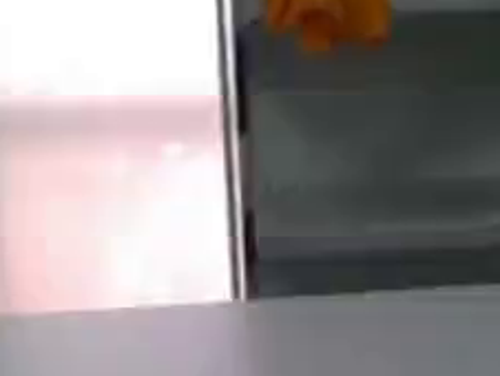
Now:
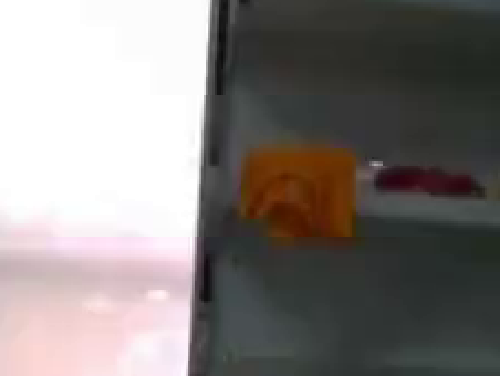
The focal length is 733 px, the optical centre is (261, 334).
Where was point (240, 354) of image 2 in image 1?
[278, 183]
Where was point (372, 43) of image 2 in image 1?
out of view
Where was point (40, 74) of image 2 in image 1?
out of view
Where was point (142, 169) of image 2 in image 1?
out of view
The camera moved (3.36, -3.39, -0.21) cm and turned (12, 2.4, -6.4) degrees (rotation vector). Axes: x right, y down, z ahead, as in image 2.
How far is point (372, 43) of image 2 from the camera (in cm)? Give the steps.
In image 1: out of view, so can't triangulate
Estimated depth: about 142.5 cm
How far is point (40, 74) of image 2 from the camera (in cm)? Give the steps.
In image 1: out of view, so can't triangulate
Estimated depth: about 165.7 cm
